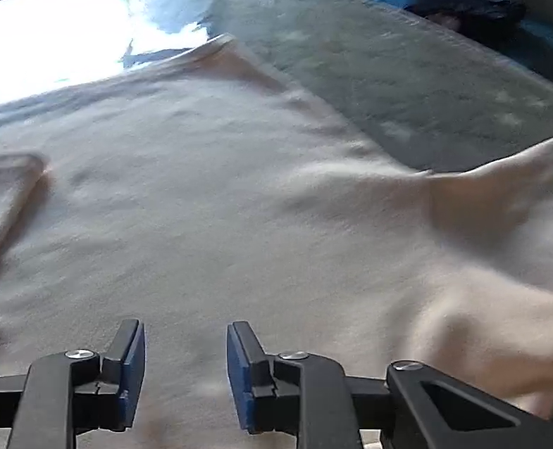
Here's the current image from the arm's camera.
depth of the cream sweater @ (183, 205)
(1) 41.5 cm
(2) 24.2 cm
(2) 24.2 cm
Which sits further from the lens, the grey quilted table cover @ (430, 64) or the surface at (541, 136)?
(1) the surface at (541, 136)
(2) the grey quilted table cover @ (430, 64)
(2) the grey quilted table cover @ (430, 64)
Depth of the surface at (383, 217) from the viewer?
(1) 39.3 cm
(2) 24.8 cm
(2) 24.8 cm
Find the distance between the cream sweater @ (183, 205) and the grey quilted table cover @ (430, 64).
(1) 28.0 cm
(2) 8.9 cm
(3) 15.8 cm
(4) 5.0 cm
(1) 28.0 cm
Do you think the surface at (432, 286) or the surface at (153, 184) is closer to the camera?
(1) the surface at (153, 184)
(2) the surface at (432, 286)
(2) the surface at (432, 286)
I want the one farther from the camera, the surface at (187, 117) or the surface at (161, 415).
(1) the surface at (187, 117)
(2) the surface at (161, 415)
(1) the surface at (187, 117)
